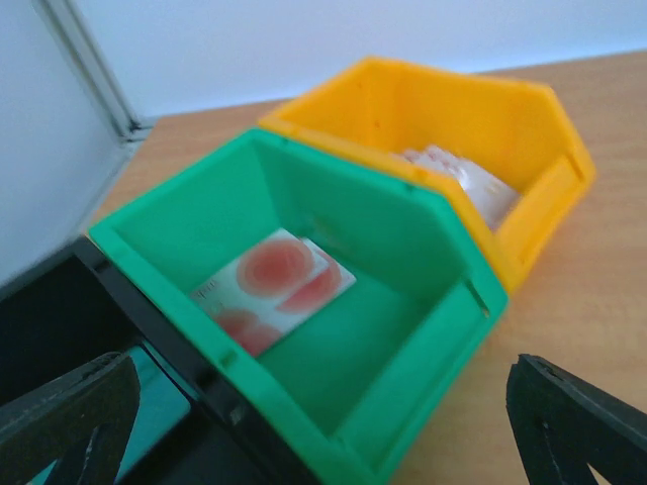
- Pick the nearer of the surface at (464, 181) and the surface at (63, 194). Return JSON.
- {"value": "surface at (464, 181)"}
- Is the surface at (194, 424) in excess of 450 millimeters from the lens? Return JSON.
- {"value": false}
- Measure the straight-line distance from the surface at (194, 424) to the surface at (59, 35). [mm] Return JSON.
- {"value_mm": 455}
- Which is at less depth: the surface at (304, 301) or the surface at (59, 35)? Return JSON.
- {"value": "surface at (304, 301)"}
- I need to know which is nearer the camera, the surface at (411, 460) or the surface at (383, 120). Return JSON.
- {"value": "surface at (411, 460)"}
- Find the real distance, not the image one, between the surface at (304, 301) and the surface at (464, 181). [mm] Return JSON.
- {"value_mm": 138}
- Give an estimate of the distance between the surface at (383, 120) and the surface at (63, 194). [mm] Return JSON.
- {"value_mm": 351}
